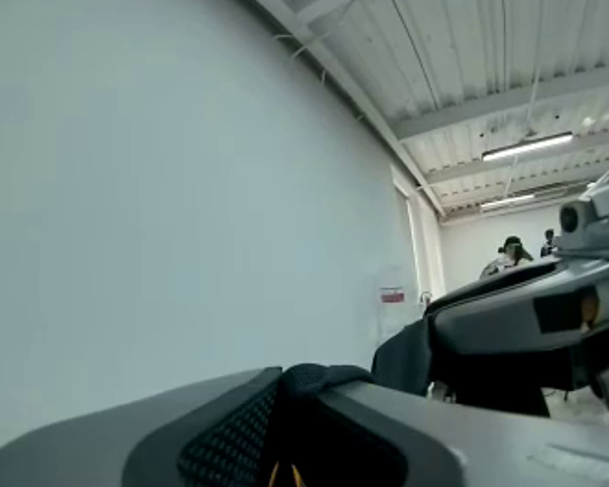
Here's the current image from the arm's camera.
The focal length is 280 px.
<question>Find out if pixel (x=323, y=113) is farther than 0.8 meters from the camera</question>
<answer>Yes.</answer>
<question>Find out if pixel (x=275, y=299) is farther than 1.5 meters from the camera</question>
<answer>No.</answer>
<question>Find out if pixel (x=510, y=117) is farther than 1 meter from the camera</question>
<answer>Yes.</answer>
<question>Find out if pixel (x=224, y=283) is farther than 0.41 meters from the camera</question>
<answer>Yes.</answer>
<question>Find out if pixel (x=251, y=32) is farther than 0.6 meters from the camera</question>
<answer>Yes.</answer>
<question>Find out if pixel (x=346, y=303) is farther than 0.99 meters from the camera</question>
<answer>Yes.</answer>
